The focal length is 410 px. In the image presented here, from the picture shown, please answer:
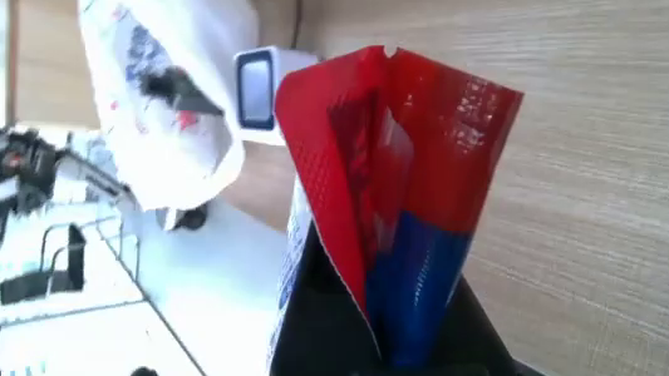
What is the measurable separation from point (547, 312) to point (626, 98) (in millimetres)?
154

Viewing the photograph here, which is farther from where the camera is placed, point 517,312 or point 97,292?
point 97,292

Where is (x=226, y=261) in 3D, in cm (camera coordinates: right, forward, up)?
(-57.5, 218.0, -39.0)

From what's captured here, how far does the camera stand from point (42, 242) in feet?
11.015

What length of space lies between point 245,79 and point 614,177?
39.0 centimetres

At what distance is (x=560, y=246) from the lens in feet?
0.957

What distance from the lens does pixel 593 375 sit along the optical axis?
27.4 cm

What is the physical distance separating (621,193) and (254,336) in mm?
1910

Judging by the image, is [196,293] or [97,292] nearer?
[196,293]

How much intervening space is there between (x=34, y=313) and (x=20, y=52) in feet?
9.805

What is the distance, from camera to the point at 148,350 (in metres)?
2.853

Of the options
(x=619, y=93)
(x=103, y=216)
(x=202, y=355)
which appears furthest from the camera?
(x=103, y=216)

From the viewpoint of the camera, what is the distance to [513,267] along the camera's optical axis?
1.034ft

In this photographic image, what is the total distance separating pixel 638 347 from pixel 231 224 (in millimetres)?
2044

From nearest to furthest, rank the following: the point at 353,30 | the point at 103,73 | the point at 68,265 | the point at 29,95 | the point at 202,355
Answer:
1. the point at 353,30
2. the point at 103,73
3. the point at 29,95
4. the point at 202,355
5. the point at 68,265

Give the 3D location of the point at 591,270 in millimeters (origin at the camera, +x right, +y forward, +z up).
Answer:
(171, 277, -55)

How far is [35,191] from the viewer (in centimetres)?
163.6

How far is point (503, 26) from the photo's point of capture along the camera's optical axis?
0.329 m

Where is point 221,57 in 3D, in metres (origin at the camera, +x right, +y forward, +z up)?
(-0.153, 0.555, 0.178)

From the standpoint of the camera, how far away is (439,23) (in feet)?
1.230

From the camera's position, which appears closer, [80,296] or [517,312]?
[517,312]

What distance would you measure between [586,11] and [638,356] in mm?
228

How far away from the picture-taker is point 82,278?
3.034 meters
